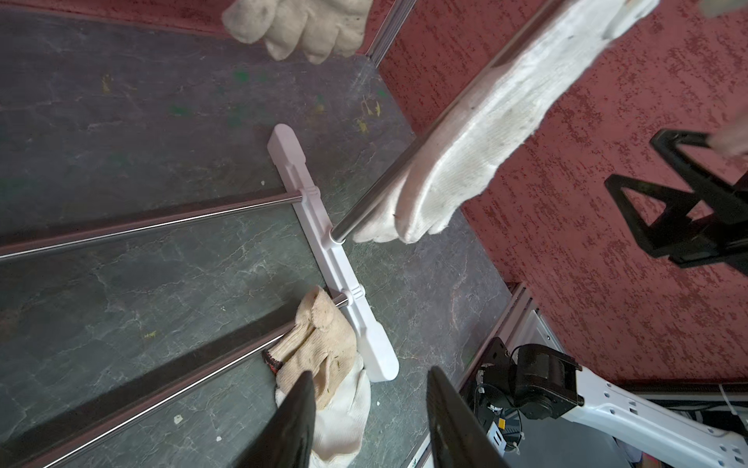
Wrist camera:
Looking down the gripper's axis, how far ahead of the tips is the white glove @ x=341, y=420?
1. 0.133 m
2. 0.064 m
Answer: 1
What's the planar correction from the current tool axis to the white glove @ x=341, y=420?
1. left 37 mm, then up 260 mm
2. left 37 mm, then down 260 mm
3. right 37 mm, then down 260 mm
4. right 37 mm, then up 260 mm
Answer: 2
